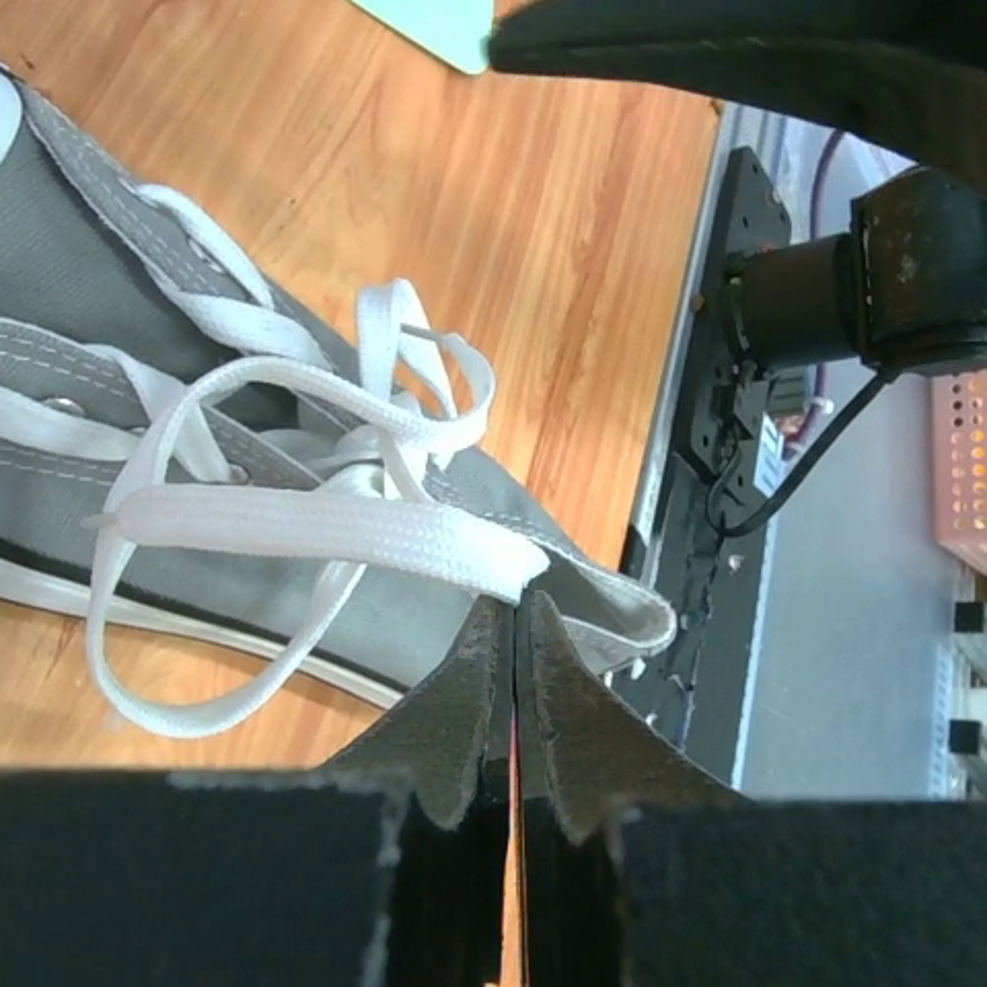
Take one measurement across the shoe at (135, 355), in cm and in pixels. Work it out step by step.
Physical size ≈ 8.5 cm
Opposite edges: (0, 595), (213, 220)
Size in the image = √((213 − 0)² + (595 − 220)²) = 431 px
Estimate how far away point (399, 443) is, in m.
0.17
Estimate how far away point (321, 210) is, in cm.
26.6
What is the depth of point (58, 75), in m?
0.21
